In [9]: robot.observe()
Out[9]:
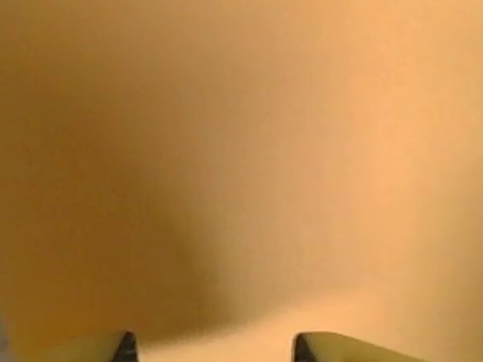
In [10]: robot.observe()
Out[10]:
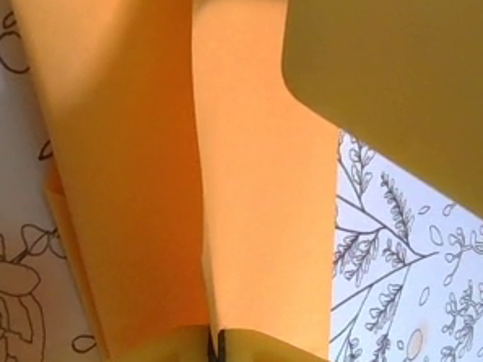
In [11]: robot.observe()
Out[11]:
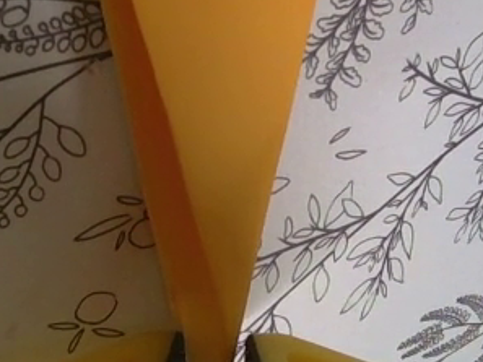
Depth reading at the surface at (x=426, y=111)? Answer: 10.5 cm
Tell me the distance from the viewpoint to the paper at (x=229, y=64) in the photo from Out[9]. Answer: 10.1 cm
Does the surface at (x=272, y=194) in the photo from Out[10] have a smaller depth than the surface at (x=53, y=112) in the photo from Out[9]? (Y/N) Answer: N
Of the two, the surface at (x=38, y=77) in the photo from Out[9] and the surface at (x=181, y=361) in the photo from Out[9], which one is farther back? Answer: the surface at (x=181, y=361) in the photo from Out[9]
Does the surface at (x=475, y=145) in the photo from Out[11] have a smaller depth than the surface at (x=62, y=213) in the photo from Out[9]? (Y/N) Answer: N
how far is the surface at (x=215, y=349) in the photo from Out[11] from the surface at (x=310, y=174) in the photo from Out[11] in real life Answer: 3.0 cm
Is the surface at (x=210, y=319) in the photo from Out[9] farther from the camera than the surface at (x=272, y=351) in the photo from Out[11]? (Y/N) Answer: Y
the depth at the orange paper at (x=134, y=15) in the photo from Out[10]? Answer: 8.6 cm
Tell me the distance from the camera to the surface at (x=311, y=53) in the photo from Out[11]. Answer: 8.8 cm
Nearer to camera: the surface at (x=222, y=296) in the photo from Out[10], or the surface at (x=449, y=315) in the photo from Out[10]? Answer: the surface at (x=222, y=296) in the photo from Out[10]
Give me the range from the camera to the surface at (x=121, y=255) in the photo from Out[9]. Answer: 10.0 cm
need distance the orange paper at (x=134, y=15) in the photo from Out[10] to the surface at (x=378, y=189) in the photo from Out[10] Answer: 8.7 cm
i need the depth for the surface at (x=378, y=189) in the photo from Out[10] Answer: 15.4 cm
